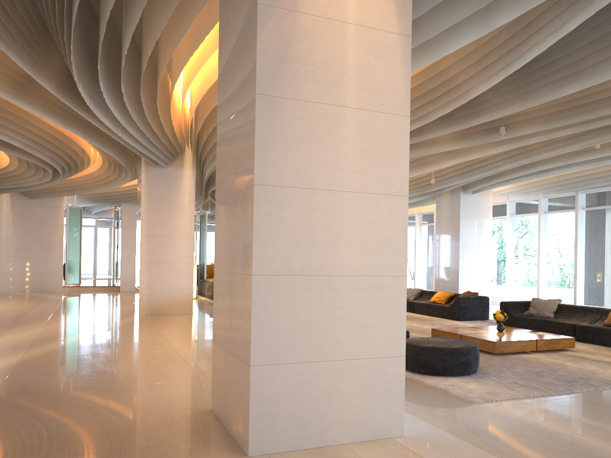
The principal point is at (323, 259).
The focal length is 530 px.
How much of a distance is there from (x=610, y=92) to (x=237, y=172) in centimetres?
569

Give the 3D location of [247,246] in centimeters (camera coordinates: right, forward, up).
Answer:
(-54, 375, 9)

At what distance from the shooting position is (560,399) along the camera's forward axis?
17.6ft

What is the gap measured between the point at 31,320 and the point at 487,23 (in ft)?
34.1

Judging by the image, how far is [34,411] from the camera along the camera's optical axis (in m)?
4.59

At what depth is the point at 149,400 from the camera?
5.03 metres

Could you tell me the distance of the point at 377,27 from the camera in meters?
4.02

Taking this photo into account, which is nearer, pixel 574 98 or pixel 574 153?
pixel 574 98

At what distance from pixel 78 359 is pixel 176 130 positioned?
18.4 ft

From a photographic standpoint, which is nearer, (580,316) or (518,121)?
(518,121)

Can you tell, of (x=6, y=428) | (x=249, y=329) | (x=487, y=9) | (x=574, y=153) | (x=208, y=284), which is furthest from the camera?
(x=208, y=284)

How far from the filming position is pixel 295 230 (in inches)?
148

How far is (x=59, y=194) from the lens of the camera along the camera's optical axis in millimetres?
19029

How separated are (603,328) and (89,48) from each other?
9.16 metres

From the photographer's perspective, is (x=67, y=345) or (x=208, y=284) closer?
(x=67, y=345)

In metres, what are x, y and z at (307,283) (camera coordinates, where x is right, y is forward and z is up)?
(-0.12, 3.80, -0.17)

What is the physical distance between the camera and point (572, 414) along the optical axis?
4.82 m

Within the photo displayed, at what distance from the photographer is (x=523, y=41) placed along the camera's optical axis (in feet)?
18.2

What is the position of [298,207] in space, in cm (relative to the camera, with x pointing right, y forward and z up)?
(-18, 377, 37)

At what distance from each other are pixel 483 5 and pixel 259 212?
9.10 feet

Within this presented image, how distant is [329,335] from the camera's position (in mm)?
3870

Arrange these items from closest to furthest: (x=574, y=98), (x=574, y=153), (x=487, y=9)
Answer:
(x=487, y=9) < (x=574, y=98) < (x=574, y=153)

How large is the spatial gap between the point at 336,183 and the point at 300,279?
754 mm
